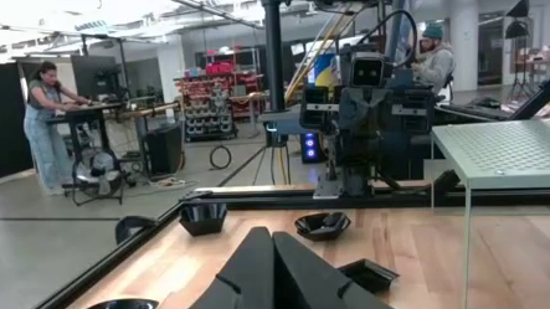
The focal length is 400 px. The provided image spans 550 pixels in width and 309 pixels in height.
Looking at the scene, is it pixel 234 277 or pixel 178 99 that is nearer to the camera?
pixel 234 277

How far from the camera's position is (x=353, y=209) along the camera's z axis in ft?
2.48

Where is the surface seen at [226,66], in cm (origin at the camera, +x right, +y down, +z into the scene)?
(-59.4, -105.9, 488.6)

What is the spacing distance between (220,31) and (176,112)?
1126 mm

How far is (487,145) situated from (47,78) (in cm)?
450.8

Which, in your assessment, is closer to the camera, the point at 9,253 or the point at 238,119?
the point at 9,253

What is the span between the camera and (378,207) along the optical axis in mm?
758

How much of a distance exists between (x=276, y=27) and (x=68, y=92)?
394.4 centimetres

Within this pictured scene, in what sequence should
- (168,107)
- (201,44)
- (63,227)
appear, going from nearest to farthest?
(63,227), (168,107), (201,44)

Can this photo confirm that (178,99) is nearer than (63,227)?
No

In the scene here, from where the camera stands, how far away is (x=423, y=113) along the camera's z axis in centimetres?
59.7

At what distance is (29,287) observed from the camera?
2351 millimetres

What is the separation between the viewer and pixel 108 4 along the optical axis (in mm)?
4727

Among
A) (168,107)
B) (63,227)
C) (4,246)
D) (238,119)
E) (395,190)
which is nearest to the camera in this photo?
(395,190)

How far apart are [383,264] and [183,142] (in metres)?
5.00

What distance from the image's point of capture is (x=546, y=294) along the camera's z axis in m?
0.44

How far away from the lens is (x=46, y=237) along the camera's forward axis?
3.14m

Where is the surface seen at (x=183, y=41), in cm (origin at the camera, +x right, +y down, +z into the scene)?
(-114.0, -138.9, 495.4)

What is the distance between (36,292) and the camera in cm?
227.3

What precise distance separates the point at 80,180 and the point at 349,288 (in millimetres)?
4703

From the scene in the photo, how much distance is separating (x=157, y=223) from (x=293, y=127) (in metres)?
0.57

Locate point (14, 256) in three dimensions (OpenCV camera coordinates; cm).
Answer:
(-197.4, 76.8, 282.8)

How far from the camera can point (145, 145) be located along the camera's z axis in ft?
15.31
